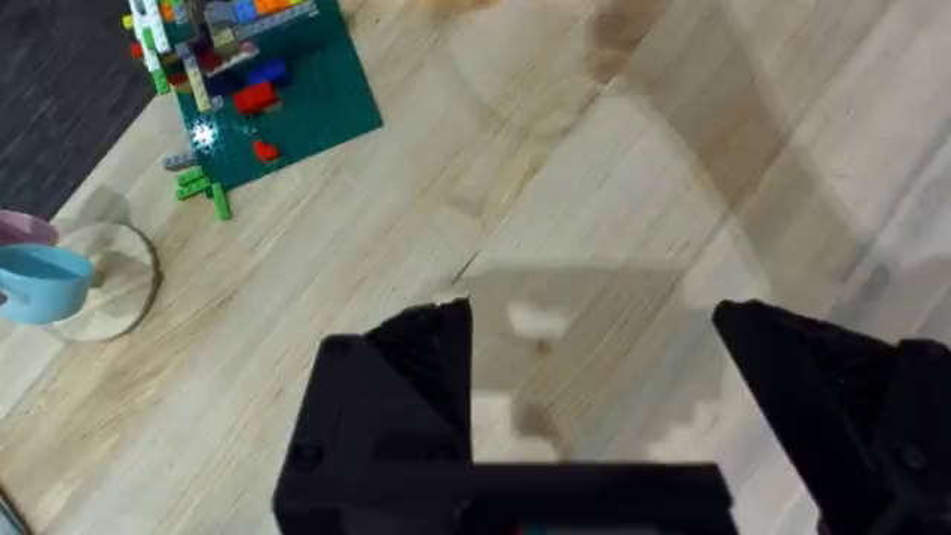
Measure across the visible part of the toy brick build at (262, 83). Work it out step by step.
Physical span ≈ 16.0 cm
Edges: (180, 108), (357, 56)
Apparent span = √((357 − 180)² + (108 − 56)²) = 184 px
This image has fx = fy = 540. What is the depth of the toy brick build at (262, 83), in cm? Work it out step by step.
Depth = focal length × physical span ÷ apparent span = 540 × 16.0 ÷ 184 = 47.0 cm
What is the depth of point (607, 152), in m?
0.422
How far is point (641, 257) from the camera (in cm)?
40.7
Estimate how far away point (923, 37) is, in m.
0.407
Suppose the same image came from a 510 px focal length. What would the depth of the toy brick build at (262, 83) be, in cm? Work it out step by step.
Depth = focal length × physical span ÷ apparent span = 510 × 16.0 ÷ 184 = 44.3 cm
